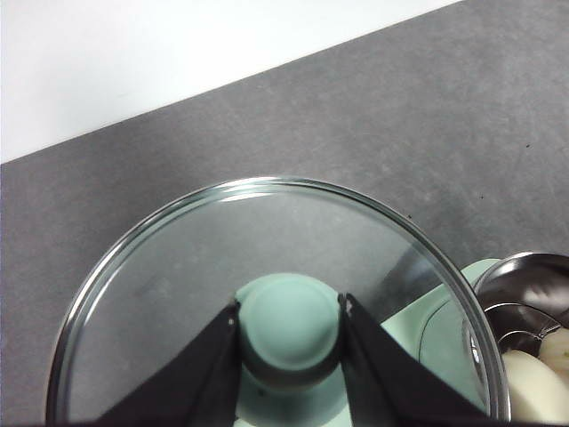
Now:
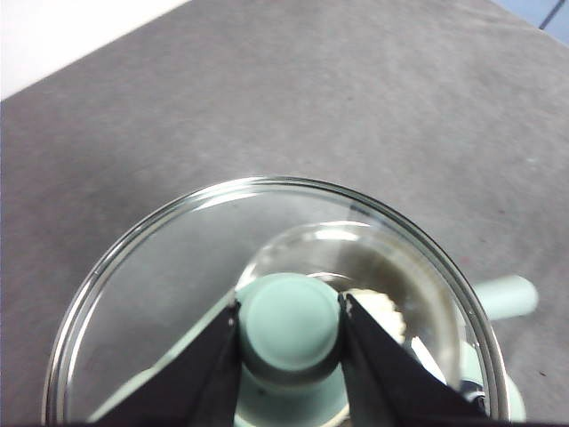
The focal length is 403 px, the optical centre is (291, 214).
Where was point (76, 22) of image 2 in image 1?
[297, 33]
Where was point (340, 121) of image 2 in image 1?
[517, 165]
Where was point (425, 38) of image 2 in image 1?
out of view
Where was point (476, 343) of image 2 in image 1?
moved
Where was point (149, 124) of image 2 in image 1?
[340, 133]
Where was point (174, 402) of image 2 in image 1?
on the gripper
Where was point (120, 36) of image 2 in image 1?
[321, 51]
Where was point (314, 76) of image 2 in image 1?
[494, 118]
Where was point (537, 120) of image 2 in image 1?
out of view
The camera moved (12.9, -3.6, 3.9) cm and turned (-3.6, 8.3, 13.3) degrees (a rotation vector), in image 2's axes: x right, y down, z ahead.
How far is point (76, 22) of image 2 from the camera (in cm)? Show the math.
Same point in image 1: (297, 33)
Lens distortion: small
Corrected for the turn = (297, 33) rotated by (3.6, -8.3, -13.3) degrees = (191, 9)
Shift in x = 191 - 76 = 115 px
Pixels from centre = 191 - 291 = -100 px
Depth = (focal length * move right - pixels from centre * move ahead) / shift = (403 * 12.9 - (-100) * 3.9) / 115 = (5198.7 - (-390)) / 115 = 5588.7 / 115 = 48.6 cm
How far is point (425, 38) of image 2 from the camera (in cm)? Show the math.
Same point in image 1: out of view, so can't triangulate
Depth by eye ~ 63.6 cm
